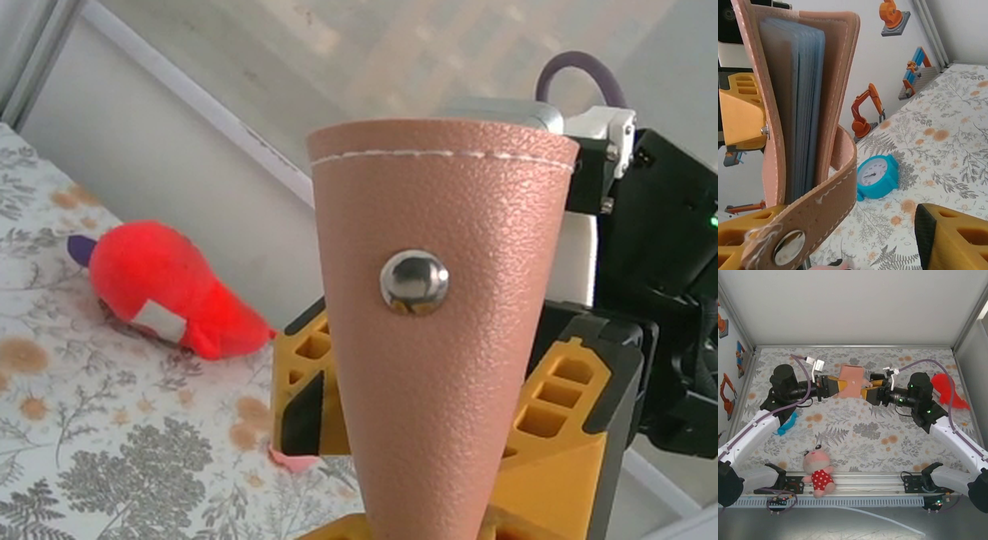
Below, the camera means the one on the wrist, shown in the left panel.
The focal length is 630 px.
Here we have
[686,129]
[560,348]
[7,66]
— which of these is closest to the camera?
[560,348]

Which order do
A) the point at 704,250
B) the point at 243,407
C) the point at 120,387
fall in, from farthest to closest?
the point at 243,407, the point at 120,387, the point at 704,250

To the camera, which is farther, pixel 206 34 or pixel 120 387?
pixel 206 34

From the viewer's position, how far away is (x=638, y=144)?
0.254 meters

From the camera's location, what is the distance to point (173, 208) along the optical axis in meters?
0.875

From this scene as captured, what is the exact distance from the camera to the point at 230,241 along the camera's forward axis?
0.868 metres

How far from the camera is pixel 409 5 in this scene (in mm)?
742

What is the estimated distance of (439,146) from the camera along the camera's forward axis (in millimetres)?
61

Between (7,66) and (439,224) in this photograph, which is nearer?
(439,224)

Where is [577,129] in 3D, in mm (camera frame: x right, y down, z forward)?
(71, -46, 203)

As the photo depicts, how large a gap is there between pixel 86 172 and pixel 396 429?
91.0cm

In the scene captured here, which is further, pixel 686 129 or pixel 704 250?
pixel 686 129

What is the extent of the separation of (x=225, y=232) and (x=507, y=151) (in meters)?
0.829

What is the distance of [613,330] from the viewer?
0.186m

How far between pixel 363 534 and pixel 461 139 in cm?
5.2

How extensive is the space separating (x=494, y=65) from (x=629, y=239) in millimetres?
530

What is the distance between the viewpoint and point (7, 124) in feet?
2.733

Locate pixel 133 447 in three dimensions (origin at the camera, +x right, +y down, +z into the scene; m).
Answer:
(-0.185, 0.147, 0.525)

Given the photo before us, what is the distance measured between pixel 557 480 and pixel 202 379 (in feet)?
1.787

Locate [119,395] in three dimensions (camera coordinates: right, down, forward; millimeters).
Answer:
(-209, 110, 562)

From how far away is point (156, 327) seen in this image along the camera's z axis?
61.2 cm

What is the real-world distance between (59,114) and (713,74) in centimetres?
80.7

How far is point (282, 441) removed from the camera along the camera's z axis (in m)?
0.170
